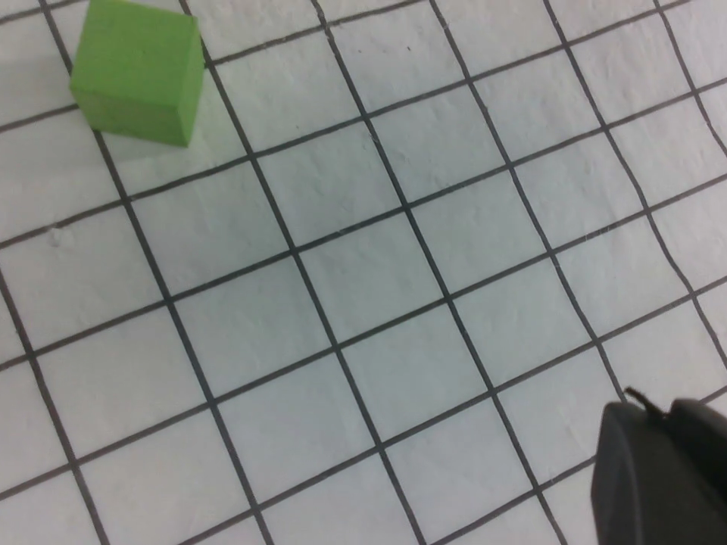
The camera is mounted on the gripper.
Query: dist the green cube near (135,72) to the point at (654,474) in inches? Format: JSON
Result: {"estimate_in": 7.7}
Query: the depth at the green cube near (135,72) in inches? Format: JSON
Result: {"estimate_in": 8.7}
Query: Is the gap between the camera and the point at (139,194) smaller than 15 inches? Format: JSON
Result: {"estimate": true}
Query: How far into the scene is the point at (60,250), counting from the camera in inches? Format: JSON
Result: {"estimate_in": 9.4}
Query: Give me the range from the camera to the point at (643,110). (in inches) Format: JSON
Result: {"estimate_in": 11.2}
